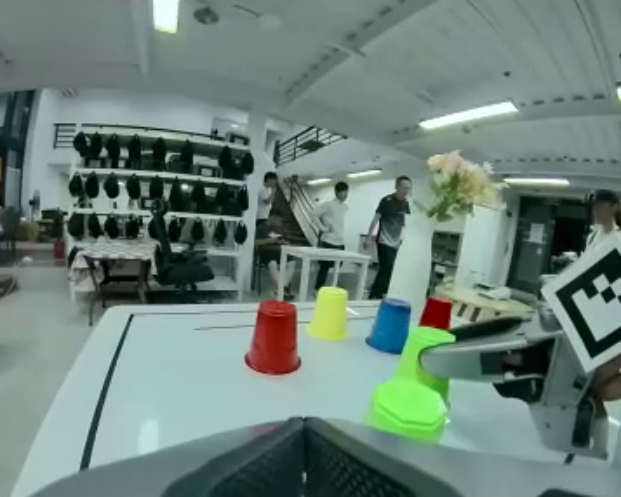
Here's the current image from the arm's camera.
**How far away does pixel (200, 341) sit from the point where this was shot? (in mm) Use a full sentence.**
From where the picture was taken, pixel (200, 341) is about 339 millimetres away.

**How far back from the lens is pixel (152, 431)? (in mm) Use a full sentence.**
Pixel (152, 431) has a depth from the camera of 161 millimetres.

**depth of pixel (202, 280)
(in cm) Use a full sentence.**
The estimated depth of pixel (202, 280) from the camera is 253.7 centimetres.

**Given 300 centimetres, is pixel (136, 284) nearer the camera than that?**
yes

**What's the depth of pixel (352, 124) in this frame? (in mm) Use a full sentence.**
Pixel (352, 124) is at a depth of 4148 millimetres.

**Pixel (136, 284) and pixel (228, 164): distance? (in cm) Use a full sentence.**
The actual distance between pixel (136, 284) and pixel (228, 164) is close to 166.1 centimetres.

